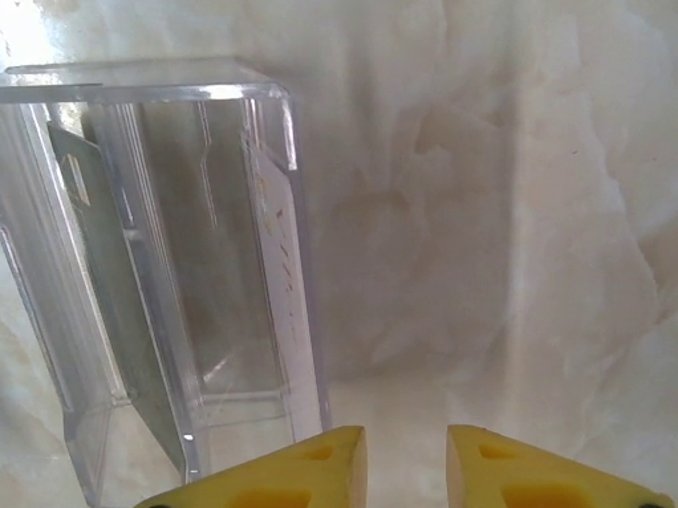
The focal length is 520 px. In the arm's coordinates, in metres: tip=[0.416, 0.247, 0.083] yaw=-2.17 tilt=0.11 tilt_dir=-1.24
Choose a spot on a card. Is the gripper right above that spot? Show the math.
Card: at (106, 275)
Where the gripper would land: (390, 285)
Gap right in the image ≈ -0.084 m
Gap up in the image ≈ 0.007 m
Image right, in the arm's axes = (cos(yaw), sin(yaw)) = (cos(-2.17), sin(-2.17)) = (-0.564, -0.826)
Image up, in the arm's axes = (-sin(yaw), cos(yaw)) = (0.826, -0.564)
Move = gap right × image right + gap up × image up = -0.084 × (-0.564, -0.826) + 0.007 × (0.826, -0.564) = (0.053, 0.065) m
Goal = tip + move = (0.416, 0.247) + (0.053, 0.065) = (0.469, 0.312) m
Length of the move = √(0.053² + 0.065²) = 0.084 m
Lined up (within 0.02 m)? 0.084 ≥ 0.02, so no
